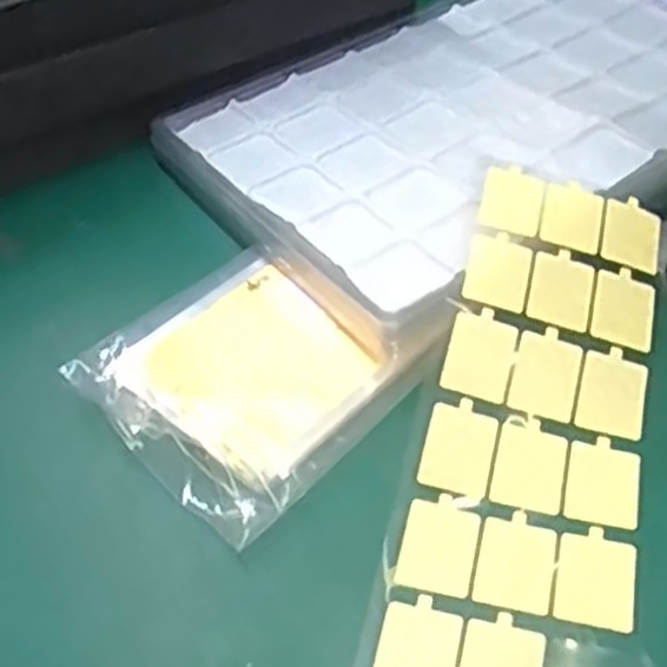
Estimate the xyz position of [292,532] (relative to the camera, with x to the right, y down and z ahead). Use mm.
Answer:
(-16, 77, 350)

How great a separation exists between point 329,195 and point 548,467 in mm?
177

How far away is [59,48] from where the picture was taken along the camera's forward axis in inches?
18.75

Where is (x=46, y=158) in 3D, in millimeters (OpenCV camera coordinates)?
(-162, -99, 508)

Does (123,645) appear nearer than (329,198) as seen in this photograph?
Yes

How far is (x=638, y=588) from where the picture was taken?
32.6 cm

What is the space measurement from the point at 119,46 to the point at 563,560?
1.147 ft

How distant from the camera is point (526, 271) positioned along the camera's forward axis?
398 millimetres

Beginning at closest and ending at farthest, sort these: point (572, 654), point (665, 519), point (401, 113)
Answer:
point (572, 654) → point (665, 519) → point (401, 113)

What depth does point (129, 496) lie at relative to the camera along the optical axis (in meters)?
0.37

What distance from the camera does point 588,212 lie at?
418 millimetres

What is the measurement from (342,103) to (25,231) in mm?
191

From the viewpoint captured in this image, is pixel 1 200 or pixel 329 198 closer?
pixel 329 198

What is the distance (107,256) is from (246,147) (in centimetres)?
9.5

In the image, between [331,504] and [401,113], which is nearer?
[331,504]

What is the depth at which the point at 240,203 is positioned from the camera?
462 millimetres

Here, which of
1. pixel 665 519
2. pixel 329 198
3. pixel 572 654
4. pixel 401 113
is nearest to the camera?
pixel 572 654

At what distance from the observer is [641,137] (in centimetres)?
45.3

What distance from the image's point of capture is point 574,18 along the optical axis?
1.832 feet

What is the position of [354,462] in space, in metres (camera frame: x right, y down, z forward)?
(0.008, 0.053, 0.369)

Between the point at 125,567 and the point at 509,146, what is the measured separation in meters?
0.28

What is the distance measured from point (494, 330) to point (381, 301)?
0.05 meters

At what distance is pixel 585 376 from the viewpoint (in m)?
0.38
